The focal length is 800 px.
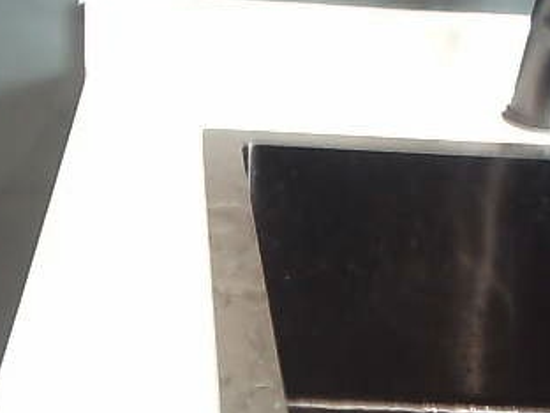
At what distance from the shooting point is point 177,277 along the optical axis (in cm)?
35.7

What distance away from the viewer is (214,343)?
1.037ft

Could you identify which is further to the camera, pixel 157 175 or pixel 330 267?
pixel 330 267

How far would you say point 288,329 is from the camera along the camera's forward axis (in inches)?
22.70

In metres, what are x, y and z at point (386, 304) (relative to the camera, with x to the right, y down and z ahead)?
(0.079, 0.069, 0.575)

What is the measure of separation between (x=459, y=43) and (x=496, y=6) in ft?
0.142

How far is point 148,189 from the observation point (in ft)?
1.430

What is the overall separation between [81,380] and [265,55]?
1.315 feet

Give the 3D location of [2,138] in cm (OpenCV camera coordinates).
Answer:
(-22.5, -5.6, 64.5)

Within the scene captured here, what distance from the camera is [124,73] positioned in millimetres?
619

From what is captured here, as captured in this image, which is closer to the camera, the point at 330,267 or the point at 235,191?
the point at 235,191

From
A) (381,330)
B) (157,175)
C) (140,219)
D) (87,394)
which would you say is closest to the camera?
(87,394)

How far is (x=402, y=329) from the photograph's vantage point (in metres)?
0.586

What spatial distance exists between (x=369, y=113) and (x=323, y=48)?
77 mm

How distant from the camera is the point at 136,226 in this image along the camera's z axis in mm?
396

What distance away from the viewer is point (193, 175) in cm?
45.8

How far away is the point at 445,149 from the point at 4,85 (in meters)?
0.346

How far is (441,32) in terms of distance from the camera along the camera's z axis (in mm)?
640

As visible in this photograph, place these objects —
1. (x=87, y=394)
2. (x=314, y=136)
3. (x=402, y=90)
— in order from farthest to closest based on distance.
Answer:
(x=402, y=90), (x=314, y=136), (x=87, y=394)

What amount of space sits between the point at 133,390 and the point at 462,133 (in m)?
0.364

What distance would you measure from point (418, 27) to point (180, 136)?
9.20 inches

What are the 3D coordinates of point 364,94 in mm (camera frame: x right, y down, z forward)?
(70, -88, 631)

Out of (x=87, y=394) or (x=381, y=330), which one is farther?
(x=381, y=330)
